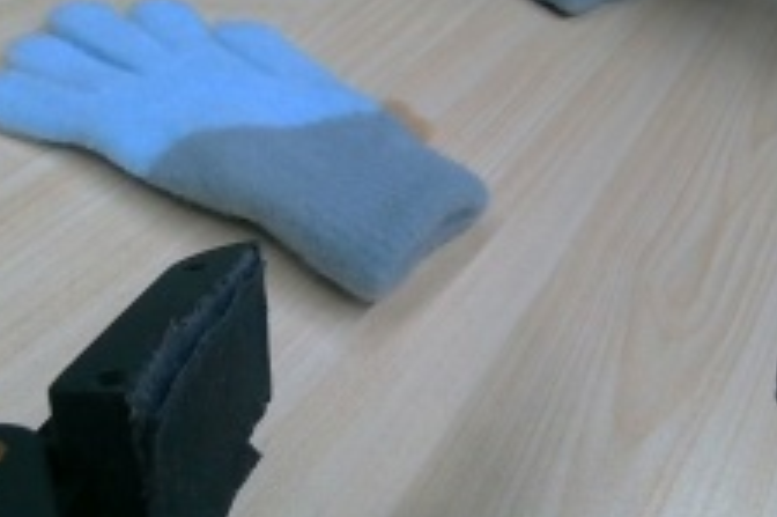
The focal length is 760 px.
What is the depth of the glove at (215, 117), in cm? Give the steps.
Physical span ≈ 13.4 cm
Edges: (34, 35), (463, 230)
Apparent span = √((463 − 34)² + (230 − 35)²) = 471 px
Depth = focal length × physical span ÷ apparent span = 760 × 13.4 ÷ 471 = 21.6 cm
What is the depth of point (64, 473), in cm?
6.7
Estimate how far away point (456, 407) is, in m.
0.172
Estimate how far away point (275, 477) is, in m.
0.151
